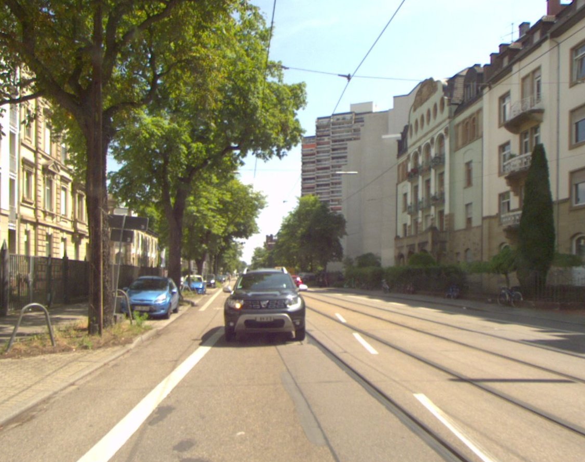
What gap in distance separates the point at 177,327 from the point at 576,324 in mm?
13313

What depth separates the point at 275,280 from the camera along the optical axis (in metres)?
11.4

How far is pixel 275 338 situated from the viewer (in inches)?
445

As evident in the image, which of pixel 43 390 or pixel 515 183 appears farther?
pixel 515 183

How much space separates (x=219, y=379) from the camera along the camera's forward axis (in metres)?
7.18

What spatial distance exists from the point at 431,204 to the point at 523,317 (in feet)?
94.9

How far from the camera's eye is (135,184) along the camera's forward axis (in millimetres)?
21694

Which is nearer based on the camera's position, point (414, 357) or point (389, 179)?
point (414, 357)

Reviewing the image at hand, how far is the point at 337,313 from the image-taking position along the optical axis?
1859cm

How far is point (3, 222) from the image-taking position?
2565 cm

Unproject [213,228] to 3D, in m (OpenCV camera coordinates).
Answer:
(-5.82, -0.03, 33.94)

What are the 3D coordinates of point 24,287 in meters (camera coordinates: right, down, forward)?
(-9.27, 1.96, 15.56)

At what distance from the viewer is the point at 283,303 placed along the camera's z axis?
33.6ft

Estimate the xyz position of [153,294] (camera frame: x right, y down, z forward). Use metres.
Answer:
(-4.93, 2.25, 16.11)

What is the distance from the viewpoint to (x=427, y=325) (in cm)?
1479

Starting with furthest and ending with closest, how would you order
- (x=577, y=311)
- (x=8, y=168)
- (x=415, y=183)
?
(x=415, y=183)
(x=8, y=168)
(x=577, y=311)

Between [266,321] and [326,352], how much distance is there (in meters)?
1.39

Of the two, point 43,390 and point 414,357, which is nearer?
point 43,390

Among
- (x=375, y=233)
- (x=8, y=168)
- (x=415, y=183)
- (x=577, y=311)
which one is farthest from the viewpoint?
(x=375, y=233)

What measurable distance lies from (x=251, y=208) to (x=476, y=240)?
18.2m

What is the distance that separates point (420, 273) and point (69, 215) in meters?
27.3

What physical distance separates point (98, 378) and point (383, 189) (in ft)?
194

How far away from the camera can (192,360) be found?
8795mm
